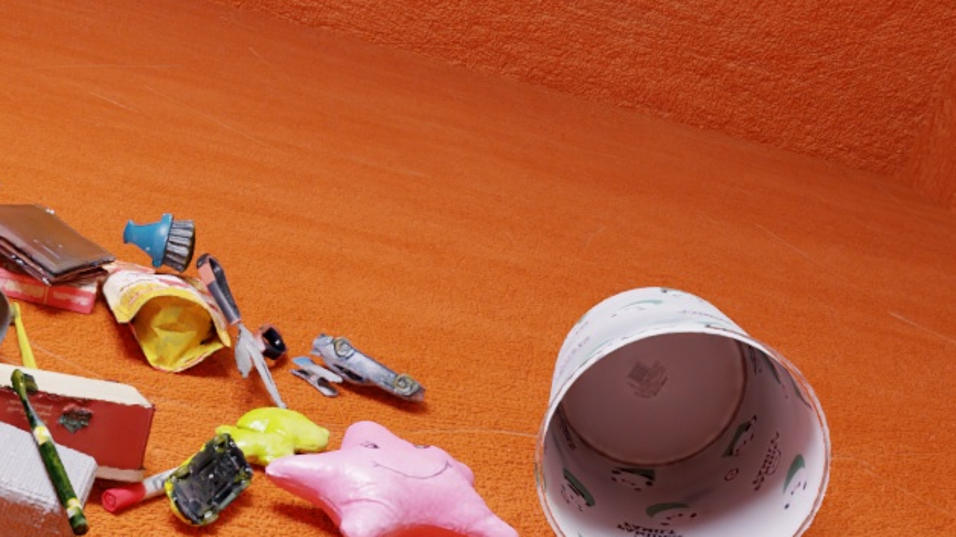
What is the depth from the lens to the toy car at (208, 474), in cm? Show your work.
Opposite edges: (174, 512), (243, 452)
Actual size across the line of sight ≈ 7.1 cm
Size in pixels = √((243 − 174)² + (512 − 452)²) = 91 px
Focal length ≈ 1400 px
Depth = focal length × actual size / size in pixels = 1400 × 7.1 / 91 = 109.2 cm
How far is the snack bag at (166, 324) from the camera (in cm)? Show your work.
Opposite edges: (117, 261), (197, 364)
Actual size across the line of sight ≈ 12.7 cm
Size in pixels = √((197 − 117)² + (364 − 261)²) = 130 px
Depth = focal length × actual size / size in pixels = 1400 × 12.7 / 130 = 136.8 cm
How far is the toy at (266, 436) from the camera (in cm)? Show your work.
Opposite edges: (217, 428), (329, 436)
Actual size across the line of sight ≈ 9.6 cm
Size in pixels = √((329 − 217)² + (436 − 428)²) = 112 px
Depth = focal length × actual size / size in pixels = 1400 × 9.6 / 112 = 120.0 cm
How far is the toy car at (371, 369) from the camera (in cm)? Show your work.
Opposite edges: (314, 339), (420, 401)
Actual size across the line of sight ≈ 11.9 cm
Size in pixels = √((420 − 314)² + (401 − 339)²) = 123 px
Depth = focal length × actual size / size in pixels = 1400 × 11.9 / 123 = 135.4 cm
